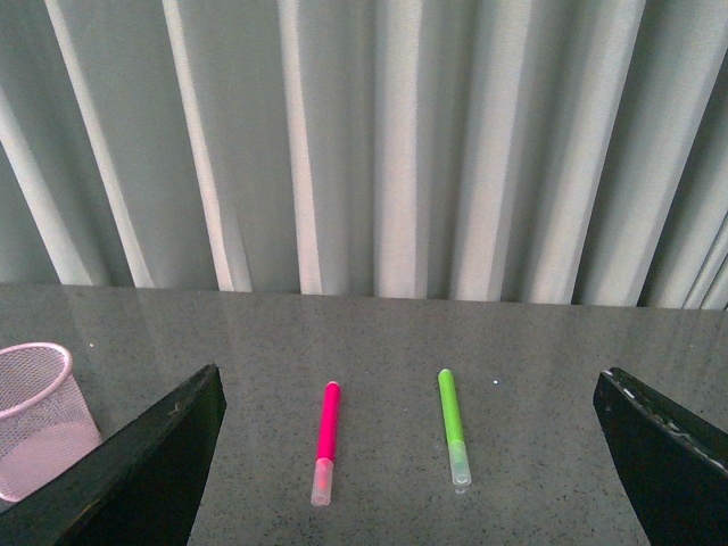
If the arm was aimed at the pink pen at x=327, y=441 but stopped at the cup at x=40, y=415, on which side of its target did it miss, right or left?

left

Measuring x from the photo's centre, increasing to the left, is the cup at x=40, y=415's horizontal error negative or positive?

positive

